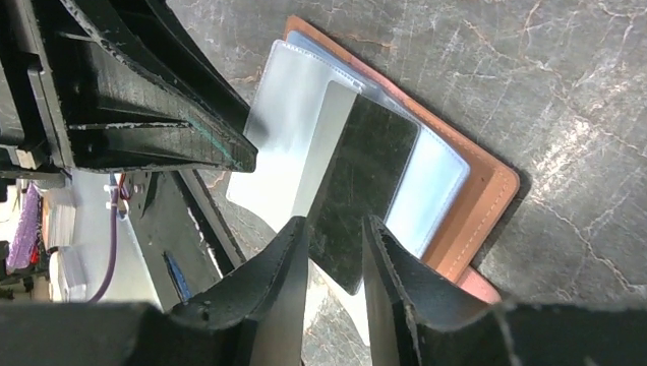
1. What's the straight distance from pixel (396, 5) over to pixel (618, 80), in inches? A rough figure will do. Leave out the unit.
4
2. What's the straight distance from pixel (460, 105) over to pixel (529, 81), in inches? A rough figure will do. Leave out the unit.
1
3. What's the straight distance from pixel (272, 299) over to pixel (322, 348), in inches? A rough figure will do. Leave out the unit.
7
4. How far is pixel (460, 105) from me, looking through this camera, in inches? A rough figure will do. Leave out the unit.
7
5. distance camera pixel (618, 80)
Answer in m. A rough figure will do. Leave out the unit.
0.12
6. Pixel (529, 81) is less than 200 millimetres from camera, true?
yes
